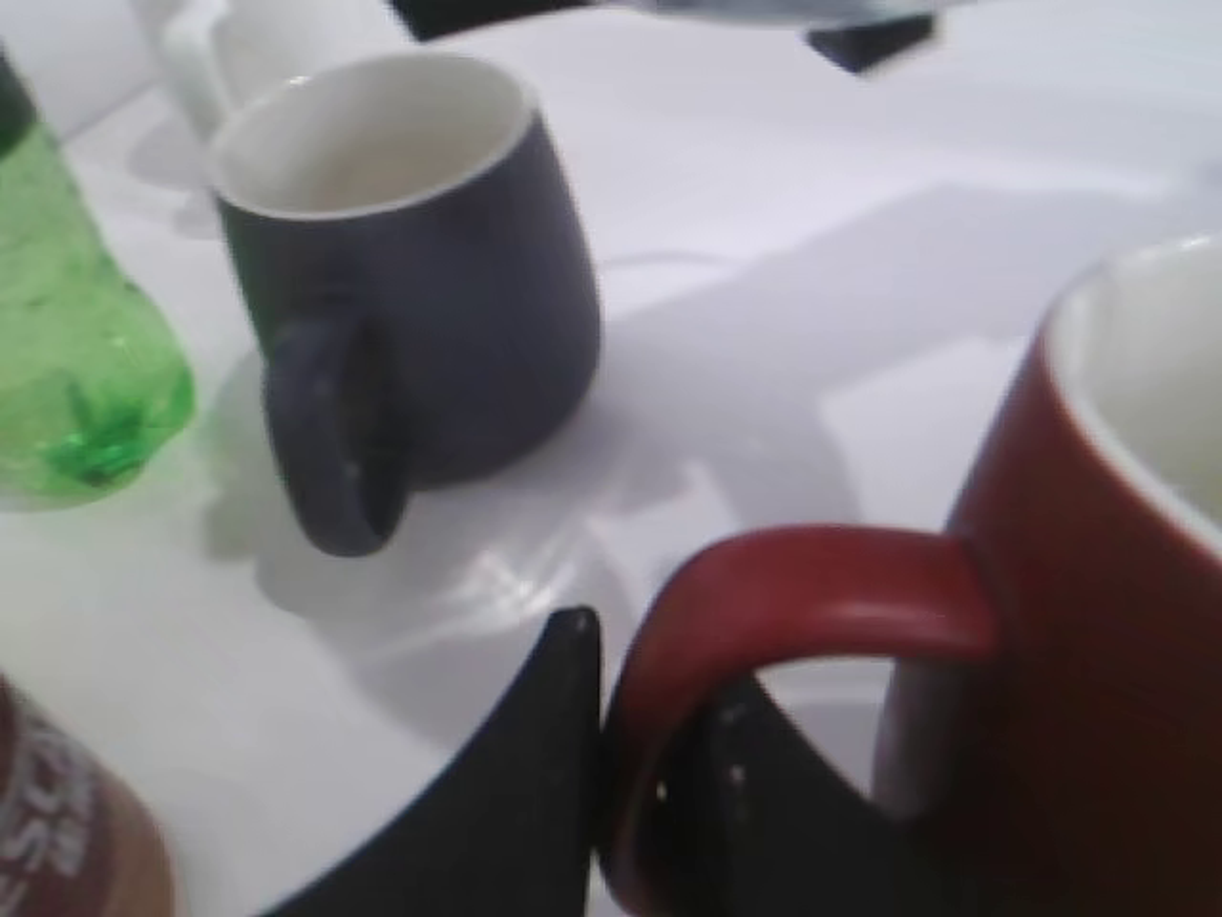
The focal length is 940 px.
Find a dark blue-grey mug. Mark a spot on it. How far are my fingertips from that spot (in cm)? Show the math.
Where the fingertips would meet: pixel (632, 701), depth ~ 12.0 cm
Dark blue-grey mug: pixel (411, 287), depth ~ 19.9 cm
Ahead = object depth - fingertip depth = 19.9 - 12.0 = 7.9 cm
Right of the fingertips ~ -4.5 cm
Down from the fingertips ~ -6.4 cm
Straight-line distance = sqrt(ahead**2 + right**2 + down**2) = sqrt(7.9**2 + (-4.5)**2 + (-6.4)**2) = 11.1 cm
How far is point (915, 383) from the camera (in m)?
0.250
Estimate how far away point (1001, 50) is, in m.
0.374
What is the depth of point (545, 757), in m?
0.083
